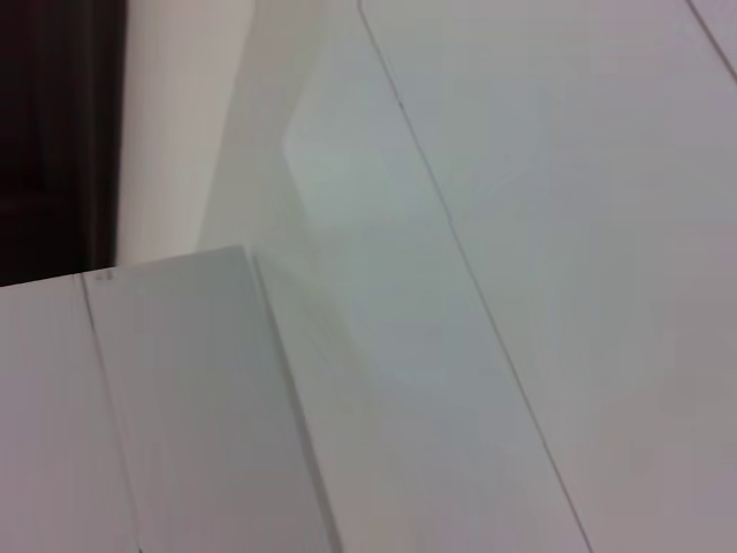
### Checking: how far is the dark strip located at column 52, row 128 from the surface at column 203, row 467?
2.78 metres

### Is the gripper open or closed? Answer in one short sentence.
No gripper can be made out in this photo, so I can't tell whether it's open or closed.

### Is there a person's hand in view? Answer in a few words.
No, there isn't.

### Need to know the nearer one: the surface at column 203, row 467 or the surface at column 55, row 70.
the surface at column 203, row 467

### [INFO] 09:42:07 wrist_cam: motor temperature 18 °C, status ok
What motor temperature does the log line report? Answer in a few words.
18 °C

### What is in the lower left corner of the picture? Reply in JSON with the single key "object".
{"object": "flat pale grey panel with a thin line running down it"}

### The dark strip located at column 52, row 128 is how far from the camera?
3.58 metres

